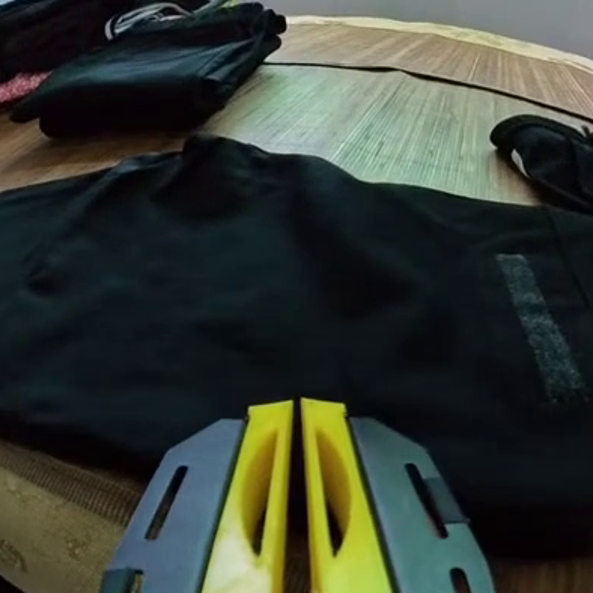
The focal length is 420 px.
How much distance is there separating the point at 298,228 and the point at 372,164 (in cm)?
17.2

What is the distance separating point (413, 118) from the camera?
533 mm

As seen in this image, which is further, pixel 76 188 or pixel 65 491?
pixel 76 188

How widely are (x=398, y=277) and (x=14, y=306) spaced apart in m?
0.254

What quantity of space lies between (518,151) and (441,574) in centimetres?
45.5

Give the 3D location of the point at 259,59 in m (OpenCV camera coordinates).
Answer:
(-0.061, -0.402, 0.677)

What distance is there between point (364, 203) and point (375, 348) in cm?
12.9

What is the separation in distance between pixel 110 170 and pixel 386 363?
31.3 centimetres

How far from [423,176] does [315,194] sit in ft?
0.490

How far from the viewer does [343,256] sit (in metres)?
0.259

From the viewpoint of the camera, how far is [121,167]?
367mm

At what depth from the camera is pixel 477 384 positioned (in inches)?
7.31

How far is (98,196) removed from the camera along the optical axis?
1.140 feet

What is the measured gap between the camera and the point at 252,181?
0.340m

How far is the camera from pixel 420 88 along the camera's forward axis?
64.9 cm

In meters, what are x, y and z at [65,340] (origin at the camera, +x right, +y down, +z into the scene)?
(-0.137, 0.019, 0.231)

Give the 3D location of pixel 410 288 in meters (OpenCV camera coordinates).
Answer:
(0.064, -0.007, 0.238)

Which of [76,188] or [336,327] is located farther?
[76,188]

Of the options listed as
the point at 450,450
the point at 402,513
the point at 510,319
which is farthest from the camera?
the point at 510,319

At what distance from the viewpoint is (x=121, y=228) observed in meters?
0.314

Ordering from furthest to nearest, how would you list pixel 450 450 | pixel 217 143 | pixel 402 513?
pixel 217 143 > pixel 450 450 > pixel 402 513

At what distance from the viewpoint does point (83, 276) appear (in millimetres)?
276

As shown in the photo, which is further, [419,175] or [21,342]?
[419,175]
